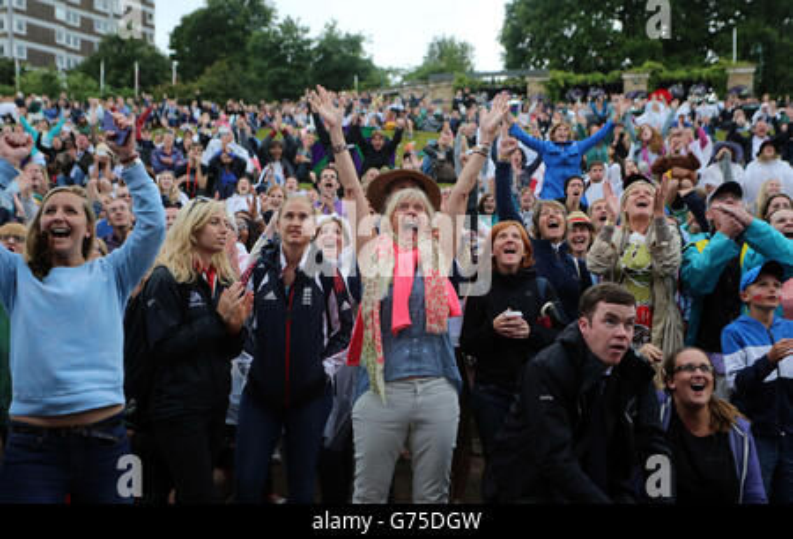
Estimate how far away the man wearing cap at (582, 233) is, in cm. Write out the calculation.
Edge pixels: (581, 211), (579, 259)
Actual size ≈ 35.5 cm
Size in pixels = √((581 − 579)² + (259 − 211)²) = 48 px
Focal length ≈ 700 px
Depth = focal length × actual size / size in pixels = 700 × 35.5 / 48 = 517.7 cm
